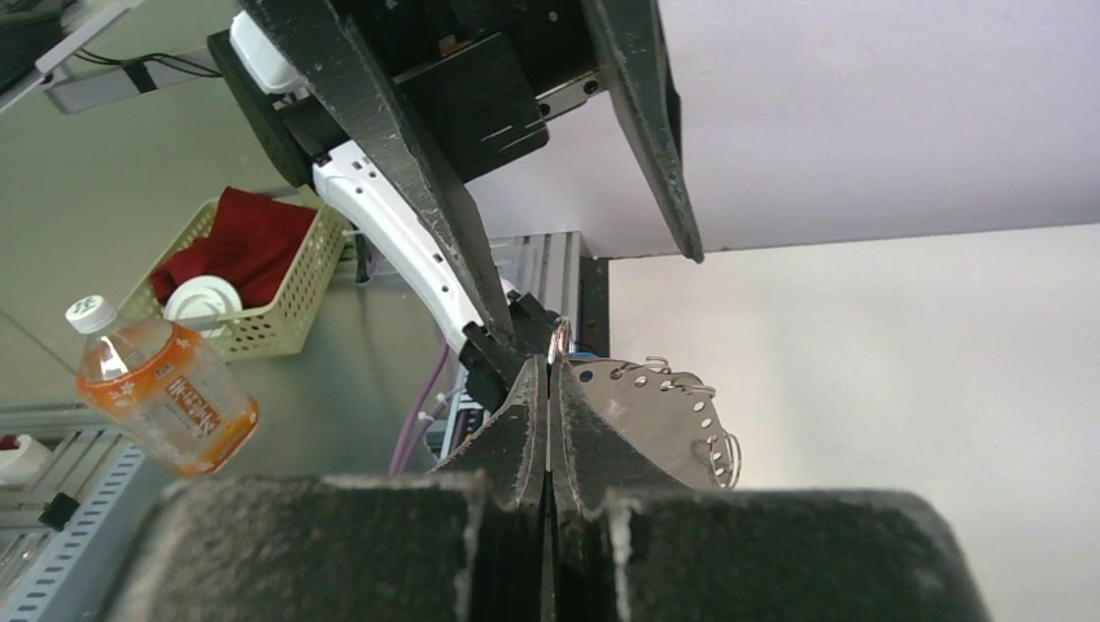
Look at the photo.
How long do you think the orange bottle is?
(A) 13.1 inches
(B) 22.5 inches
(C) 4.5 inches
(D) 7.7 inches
D
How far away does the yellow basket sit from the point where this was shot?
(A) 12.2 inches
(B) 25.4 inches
B
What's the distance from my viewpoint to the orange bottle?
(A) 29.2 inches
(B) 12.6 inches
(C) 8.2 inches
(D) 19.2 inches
D
